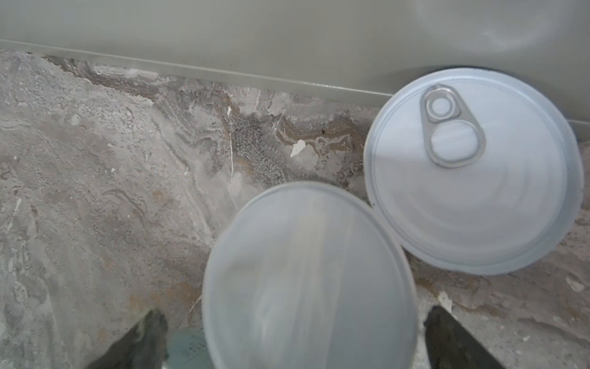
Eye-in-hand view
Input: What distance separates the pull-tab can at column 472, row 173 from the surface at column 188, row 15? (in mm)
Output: 146 mm
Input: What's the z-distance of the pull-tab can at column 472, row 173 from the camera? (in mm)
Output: 121 mm
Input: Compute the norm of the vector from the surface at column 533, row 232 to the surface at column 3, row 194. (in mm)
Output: 400 mm
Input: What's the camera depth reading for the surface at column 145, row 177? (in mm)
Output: 243 mm
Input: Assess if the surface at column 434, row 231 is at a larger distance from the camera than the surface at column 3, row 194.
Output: no
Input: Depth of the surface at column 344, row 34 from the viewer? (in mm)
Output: 128 mm
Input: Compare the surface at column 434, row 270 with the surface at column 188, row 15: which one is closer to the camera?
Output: the surface at column 188, row 15
